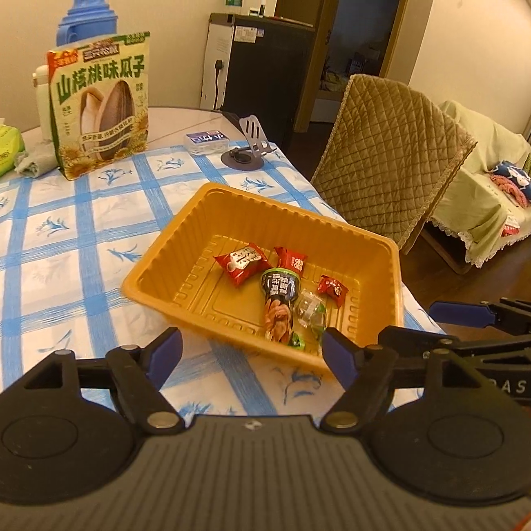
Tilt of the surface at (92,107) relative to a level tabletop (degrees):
89 deg
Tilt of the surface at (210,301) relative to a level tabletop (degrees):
1 deg
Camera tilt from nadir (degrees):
45 deg
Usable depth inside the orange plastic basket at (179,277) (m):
0.07m
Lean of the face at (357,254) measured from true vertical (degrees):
14 deg
